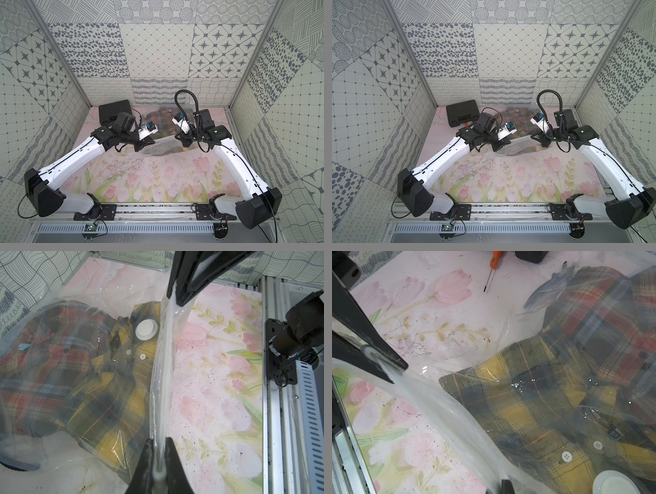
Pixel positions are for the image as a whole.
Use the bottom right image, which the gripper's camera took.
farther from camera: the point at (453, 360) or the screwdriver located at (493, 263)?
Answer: For the point at (453, 360) versus the screwdriver located at (493, 263), the deeper object is the screwdriver located at (493, 263).
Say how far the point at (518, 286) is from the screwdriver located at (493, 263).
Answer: The point at (518, 286) and the screwdriver located at (493, 263) are 0.091 m apart.
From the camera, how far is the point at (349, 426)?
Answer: The point at (349, 426) has a depth from the camera of 0.423 m.
